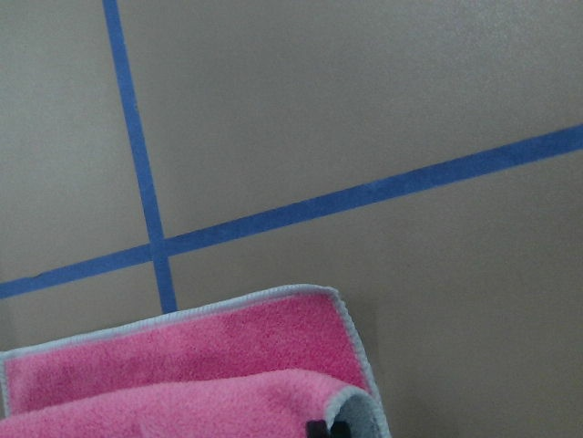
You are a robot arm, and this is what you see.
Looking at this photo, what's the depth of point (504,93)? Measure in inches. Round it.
7 inches.
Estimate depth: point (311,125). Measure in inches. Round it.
8 inches.
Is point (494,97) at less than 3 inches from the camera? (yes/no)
No.
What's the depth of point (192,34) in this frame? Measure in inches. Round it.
9 inches.
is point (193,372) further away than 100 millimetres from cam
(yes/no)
Yes.
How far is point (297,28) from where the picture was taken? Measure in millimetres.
216 millimetres.
